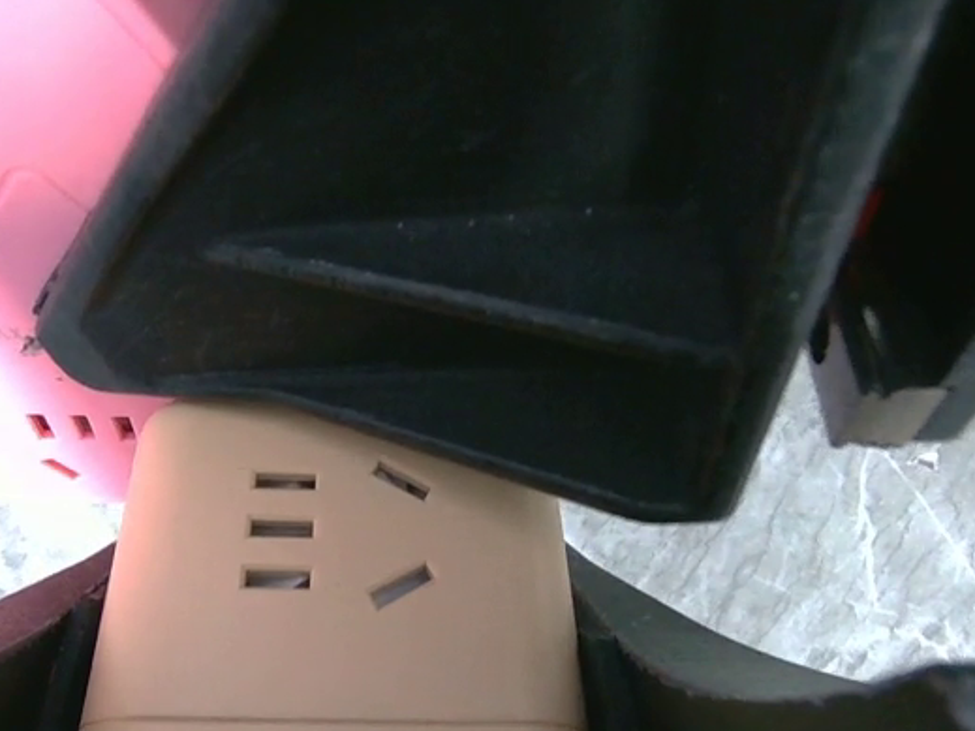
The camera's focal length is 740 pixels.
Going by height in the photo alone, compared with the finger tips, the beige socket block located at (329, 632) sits lower.
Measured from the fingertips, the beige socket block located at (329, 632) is 0.067 m away.
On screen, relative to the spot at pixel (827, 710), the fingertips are higher.
